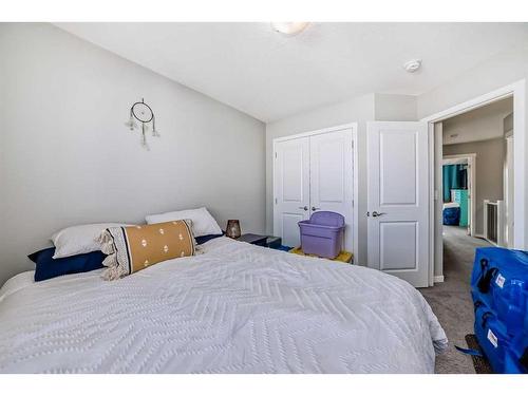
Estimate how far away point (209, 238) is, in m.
2.126
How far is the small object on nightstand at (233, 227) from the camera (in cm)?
264.5
